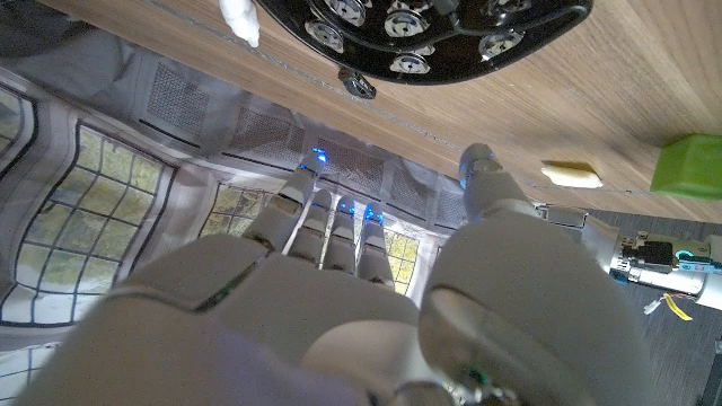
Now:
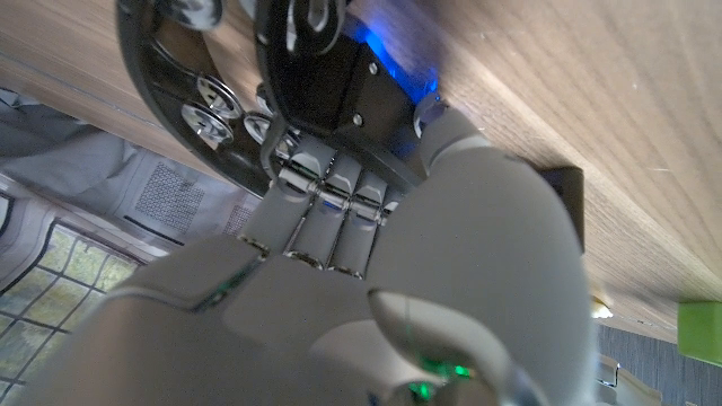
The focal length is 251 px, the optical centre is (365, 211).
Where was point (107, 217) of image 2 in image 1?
[124, 120]
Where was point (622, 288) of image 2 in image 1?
[611, 140]
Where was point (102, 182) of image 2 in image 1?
[109, 85]
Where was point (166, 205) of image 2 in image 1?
[175, 109]
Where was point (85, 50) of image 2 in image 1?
out of view
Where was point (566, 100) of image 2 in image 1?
out of view
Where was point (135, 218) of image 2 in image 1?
[150, 121]
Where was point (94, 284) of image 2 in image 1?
[129, 182]
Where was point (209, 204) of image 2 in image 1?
[216, 107]
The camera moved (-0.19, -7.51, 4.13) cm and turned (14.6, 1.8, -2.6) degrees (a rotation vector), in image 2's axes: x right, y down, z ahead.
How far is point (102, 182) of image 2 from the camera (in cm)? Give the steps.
Same point in image 1: (109, 85)
Lens distortion: small, but non-square pixels can throw off triangulation
Depth by eye: about 51.9 cm
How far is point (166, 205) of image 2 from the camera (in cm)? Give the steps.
Same point in image 1: (175, 109)
Lens distortion: small, but non-square pixels can throw off triangulation
Depth by eye: about 56.6 cm
